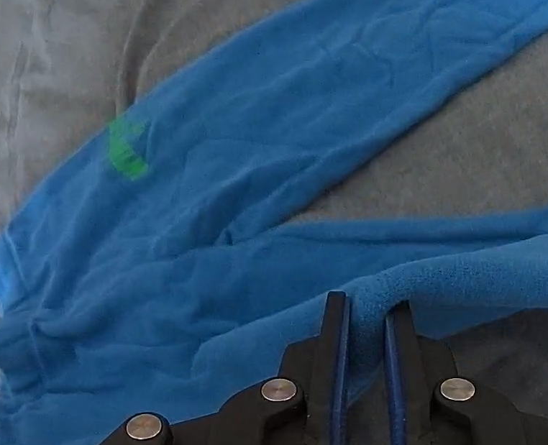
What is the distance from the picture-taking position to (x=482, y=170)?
24.5 cm

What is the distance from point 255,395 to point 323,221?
0.583 ft

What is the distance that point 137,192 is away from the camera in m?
0.323

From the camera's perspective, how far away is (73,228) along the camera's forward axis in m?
0.323

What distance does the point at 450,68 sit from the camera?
0.276m

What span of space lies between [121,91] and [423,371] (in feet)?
1.253

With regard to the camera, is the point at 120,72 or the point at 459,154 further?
the point at 120,72

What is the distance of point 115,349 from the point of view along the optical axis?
265mm

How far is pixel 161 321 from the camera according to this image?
0.259 meters

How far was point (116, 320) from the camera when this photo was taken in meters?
0.271

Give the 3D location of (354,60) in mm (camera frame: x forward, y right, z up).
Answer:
(308, 57, 119)

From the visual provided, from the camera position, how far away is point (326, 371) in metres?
0.084

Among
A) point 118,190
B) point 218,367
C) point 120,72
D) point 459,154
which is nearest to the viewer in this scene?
point 218,367

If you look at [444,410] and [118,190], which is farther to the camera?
[118,190]

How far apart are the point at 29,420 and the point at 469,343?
28.5 cm

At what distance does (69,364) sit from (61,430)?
0.049 m

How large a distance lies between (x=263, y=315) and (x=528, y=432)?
18.3cm

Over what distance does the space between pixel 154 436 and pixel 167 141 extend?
0.951ft

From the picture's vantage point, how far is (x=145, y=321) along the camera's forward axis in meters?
0.263

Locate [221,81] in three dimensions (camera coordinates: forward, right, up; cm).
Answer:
(34.2, -4.5, 11.0)

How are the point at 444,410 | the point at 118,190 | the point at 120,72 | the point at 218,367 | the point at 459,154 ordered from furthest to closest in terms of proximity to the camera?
the point at 120,72 → the point at 118,190 → the point at 459,154 → the point at 218,367 → the point at 444,410

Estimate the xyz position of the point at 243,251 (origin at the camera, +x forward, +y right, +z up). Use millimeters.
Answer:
(254, -18, -17)
